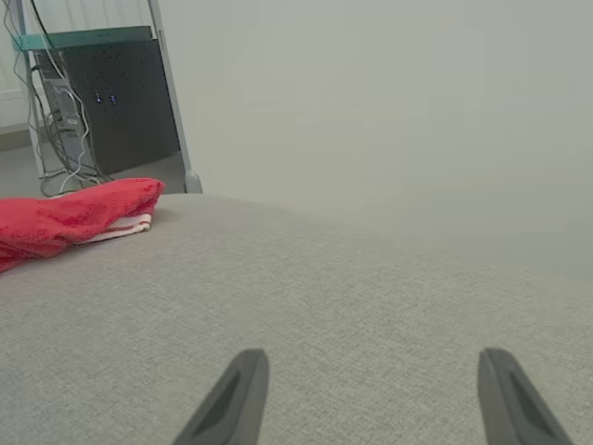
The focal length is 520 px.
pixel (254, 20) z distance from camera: 91 cm
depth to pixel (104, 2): 268 cm
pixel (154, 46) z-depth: 215 cm
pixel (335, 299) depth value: 30 cm
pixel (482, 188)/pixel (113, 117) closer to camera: pixel (482, 188)
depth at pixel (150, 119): 213 cm
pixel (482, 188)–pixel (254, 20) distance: 46 cm
